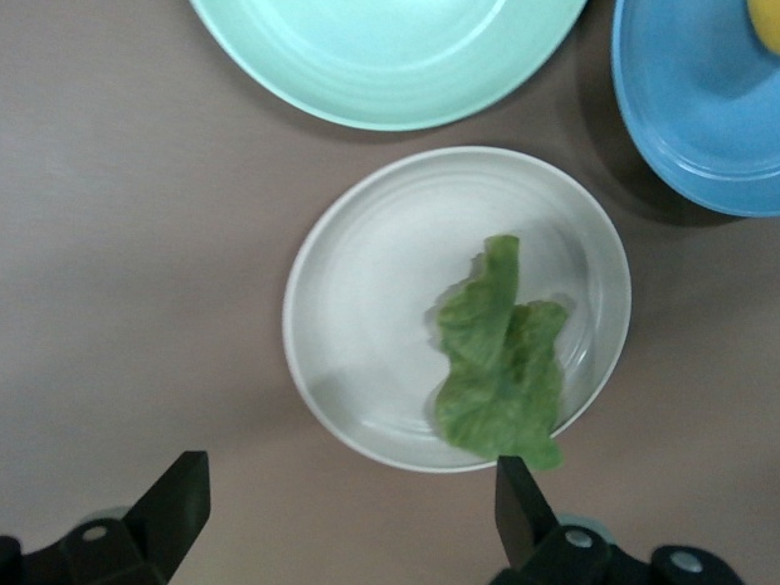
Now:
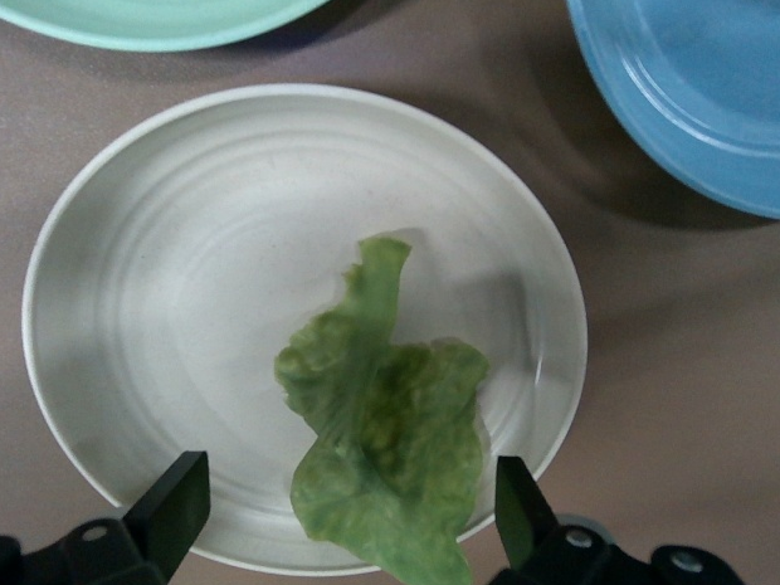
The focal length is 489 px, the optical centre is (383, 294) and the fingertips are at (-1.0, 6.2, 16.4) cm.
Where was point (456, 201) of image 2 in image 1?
[546, 212]
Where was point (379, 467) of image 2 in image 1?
[508, 379]
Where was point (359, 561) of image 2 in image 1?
[479, 460]
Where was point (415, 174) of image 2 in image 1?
[523, 196]
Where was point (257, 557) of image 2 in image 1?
[408, 461]
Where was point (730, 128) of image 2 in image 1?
[706, 164]
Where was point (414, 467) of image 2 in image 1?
[529, 379]
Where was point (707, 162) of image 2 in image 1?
[696, 184]
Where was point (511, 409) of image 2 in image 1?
[578, 348]
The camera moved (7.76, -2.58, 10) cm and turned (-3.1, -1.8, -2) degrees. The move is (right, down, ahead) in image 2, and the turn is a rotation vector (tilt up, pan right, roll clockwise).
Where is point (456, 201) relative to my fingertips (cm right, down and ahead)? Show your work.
Match in image 1: (546, 212)
Lens distortion: small
Corrected for the turn = (546, 212) rotated by (3.1, 1.8, 2) degrees = (568, 190)
Shift in x = 568 − 456 = 112 px
Pixels from centre = 568 − 383 = 185 px
Depth = (focal length × move right − pixels from centre × move ahead) / shift = (489 × 7.76 − 185 × 10) / 112 = (3794.64 − 1850) / 112 = 1944.64 / 112 = 17.4 cm
Right of the camera = (x − centre x) × depth / focal length = (456 − 383) × 17.4 / 489 = 2.6 cm
Down from the camera = (y − centre y) × depth / focal length = (201 − 294) × 17.4 / 489 = -3.3 cm
From the fingertips = (right, down, depth) − fingertips = (2.6, -3.3, 17.4) − (-1.0, 6.2, 16.4) = (3.6, -9.5, 1.0) cm
Would the fingertips close on that exact spot? no
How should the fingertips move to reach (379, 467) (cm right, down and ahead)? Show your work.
Match in image 1: (508, 379)
Lens distortion: small
Corrected for the turn = (508, 379) rotated by (3.1, 1.8, 2) degrees = (521, 357)
Shift in x = 521 − 379 = 142 px
Pixels from centre = 521 − 383 = 138 px
Depth = (focal length × move right − pixels from centre × move ahead) / shift = (489 × 7.76 − 138 × 10) / 142 = (3794.64 − 1380) / 142 = 2414.64 / 142 = 17.0 cm
Right of the camera = (x − centre x) × depth / focal length = (379 − 383) × 17.0 / 489 = -0.1 cm
Down from the camera = (y − centre y) × depth / focal length = (467 − 294) × 17.0 / 489 = 6.0 cm
From the fingertips = (right, down, depth) − fingertips = (-0.1, 6.0, 17.0) − (-1.0, 6.2, 16.4) = (0.9, -0.2, 0.6) cm
Would the fingertips close on that exact spot? maybe
